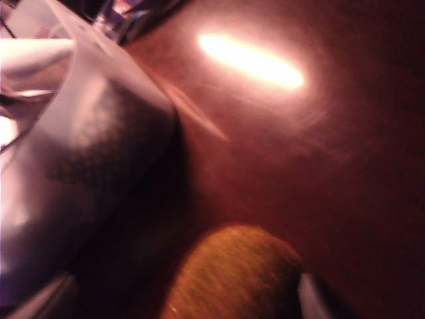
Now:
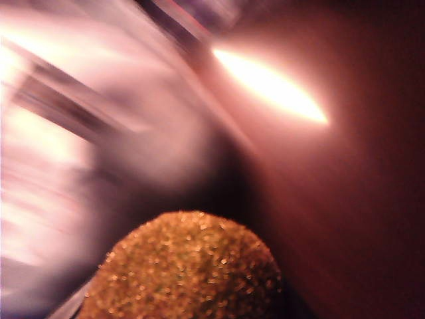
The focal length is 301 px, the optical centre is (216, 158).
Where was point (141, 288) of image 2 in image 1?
moved
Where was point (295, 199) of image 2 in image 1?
[206, 139]
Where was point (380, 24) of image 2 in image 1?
out of view
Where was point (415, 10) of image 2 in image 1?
out of view
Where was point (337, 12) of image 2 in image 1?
out of view
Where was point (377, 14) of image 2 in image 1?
out of view
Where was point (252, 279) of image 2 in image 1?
on the gripper
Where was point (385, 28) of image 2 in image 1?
out of view
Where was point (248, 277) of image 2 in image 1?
on the gripper
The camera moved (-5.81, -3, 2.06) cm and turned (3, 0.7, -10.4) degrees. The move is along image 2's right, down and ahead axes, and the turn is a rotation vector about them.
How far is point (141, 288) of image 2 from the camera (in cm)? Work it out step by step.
Same point in image 1: it moved, so can't triangulate
Depth: about 7.2 cm
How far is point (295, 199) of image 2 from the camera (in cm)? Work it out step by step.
Same point in image 1: (206, 139)
Lens distortion: small
Corrected for the turn = (206, 139) rotated by (-3, -0.7, 10.4) degrees = (205, 153)
Shift in x = 205 - 295 = -90 px
Pixels from centre = 205 - 216 = -11 px
Depth = (focal length * move right - pixels from centre * move ahead) / shift = (301 * (-5.81) - (-11) * 2.06) / (-90) = (-1748.81 - (-22.66)) / (-90) = -1726.15 / (-90) = 19.2 cm
